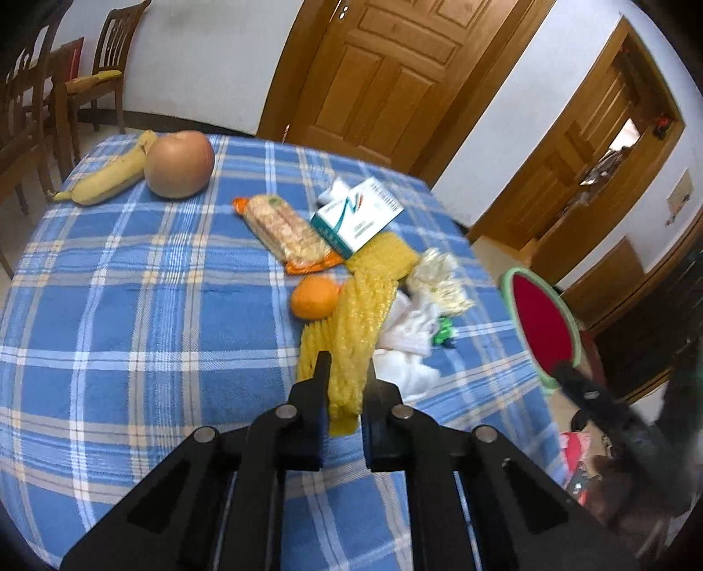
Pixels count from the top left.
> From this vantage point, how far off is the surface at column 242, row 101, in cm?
It's 105 centimeters away.
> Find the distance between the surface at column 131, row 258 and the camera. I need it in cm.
About 16 centimeters.
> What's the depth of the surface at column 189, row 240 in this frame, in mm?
It's 194 millimeters away.
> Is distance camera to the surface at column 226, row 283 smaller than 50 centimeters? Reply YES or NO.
YES
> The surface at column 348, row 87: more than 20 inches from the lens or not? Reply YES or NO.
YES
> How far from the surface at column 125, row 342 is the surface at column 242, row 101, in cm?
Roughly 141 centimeters.
